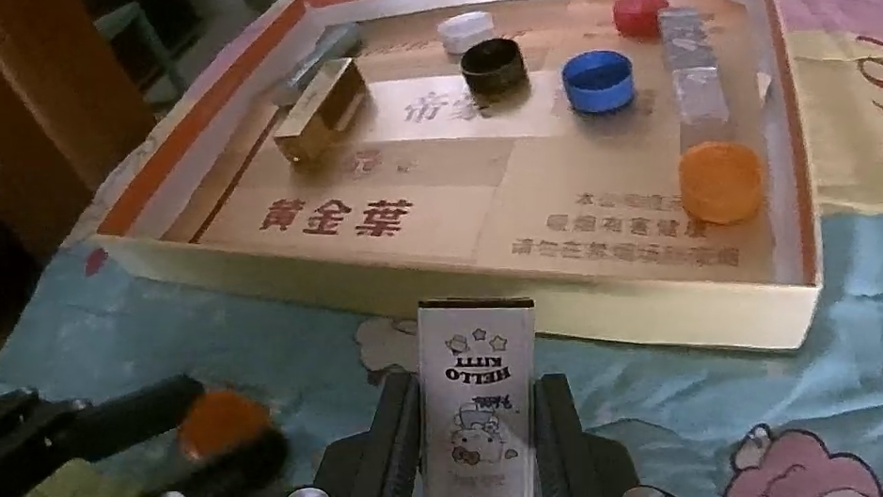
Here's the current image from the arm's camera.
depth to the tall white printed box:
4.9 inches
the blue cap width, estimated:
1.2 inches
